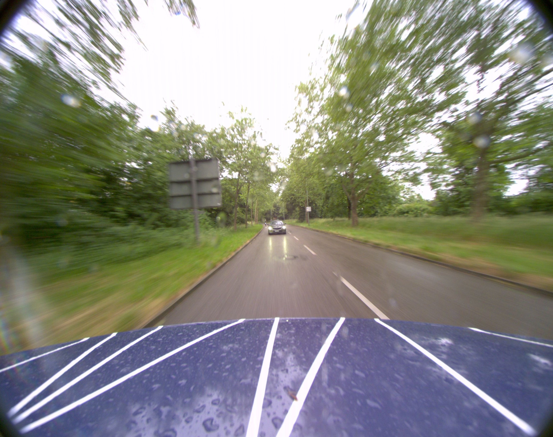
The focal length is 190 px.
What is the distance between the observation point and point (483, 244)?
7.73m

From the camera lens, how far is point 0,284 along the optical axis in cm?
372

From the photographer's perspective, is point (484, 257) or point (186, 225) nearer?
point (484, 257)

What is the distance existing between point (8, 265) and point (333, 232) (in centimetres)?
1807

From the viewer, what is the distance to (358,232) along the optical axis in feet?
53.5

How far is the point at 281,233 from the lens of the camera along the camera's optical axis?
19.8 metres

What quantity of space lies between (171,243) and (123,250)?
2034 millimetres

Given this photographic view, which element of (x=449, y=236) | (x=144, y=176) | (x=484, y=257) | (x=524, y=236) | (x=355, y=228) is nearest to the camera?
(x=484, y=257)

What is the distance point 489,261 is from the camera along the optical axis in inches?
226

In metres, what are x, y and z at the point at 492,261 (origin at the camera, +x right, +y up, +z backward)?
(6.34, -1.21, -5.74)

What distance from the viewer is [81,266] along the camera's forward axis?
6565 mm

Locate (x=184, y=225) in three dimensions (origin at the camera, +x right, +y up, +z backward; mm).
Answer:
(-6969, -332, -14454)

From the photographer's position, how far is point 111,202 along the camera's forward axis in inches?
449

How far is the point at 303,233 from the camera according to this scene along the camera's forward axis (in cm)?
2208

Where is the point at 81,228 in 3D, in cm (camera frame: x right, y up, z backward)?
(-751, -30, -744)

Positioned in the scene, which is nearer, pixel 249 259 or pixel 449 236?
pixel 249 259

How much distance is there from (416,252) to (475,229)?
12.9 feet

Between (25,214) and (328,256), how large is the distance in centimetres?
1050

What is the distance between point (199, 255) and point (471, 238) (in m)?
11.6

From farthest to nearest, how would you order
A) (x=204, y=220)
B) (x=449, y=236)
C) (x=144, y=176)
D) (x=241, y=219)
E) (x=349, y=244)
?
(x=241, y=219) > (x=204, y=220) > (x=144, y=176) > (x=349, y=244) > (x=449, y=236)

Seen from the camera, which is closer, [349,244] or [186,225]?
[349,244]

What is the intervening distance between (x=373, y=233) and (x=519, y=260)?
9526 mm

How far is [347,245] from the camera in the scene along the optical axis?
12061mm
